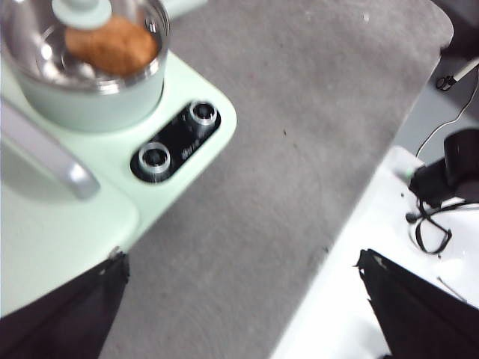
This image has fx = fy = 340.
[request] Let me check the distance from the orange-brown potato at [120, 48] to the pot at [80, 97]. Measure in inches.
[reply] Just about 2.6 in.
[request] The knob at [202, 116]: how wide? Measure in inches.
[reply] Roughly 1.3 in.
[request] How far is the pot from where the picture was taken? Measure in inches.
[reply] Looks like 12.1 in.
